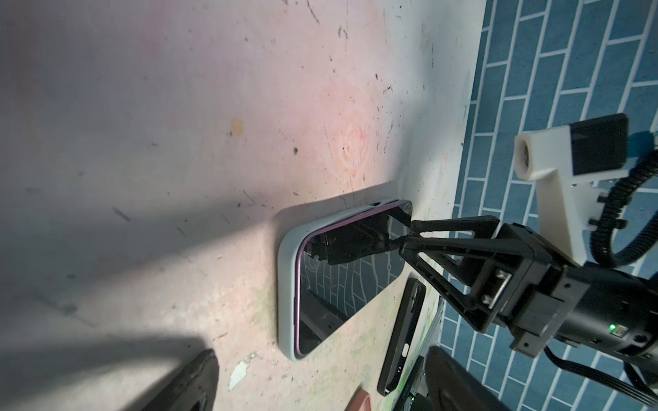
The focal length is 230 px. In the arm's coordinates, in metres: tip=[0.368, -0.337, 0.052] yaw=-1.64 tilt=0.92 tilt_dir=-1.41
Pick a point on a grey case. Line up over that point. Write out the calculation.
Grey case: at (286, 271)
Going straight down, the gripper lands at: (258, 319)
Error right in the picture: about 0.013 m
Error up in the picture: about 0.022 m
Picture right, in the arm's axes = (cos(yaw), sin(yaw)) = (cos(-1.64), sin(-1.64)) = (-0.069, -0.998)
Picture up, in the arm's axes = (-sin(yaw), cos(yaw)) = (0.998, -0.069)
Move = error right * picture right + error up * picture up = 0.013 * (-0.069, -0.998) + 0.022 * (0.998, -0.069) = (0.021, -0.014) m
Goal = tip + move = (0.368, -0.337) + (0.021, -0.014) = (0.389, -0.351) m
Distance to move = sqrt(0.021^2 + (-0.014)^2) = 0.025 m
Lined up already (within 0.02 m)? 0.025 >= 0.02, so no
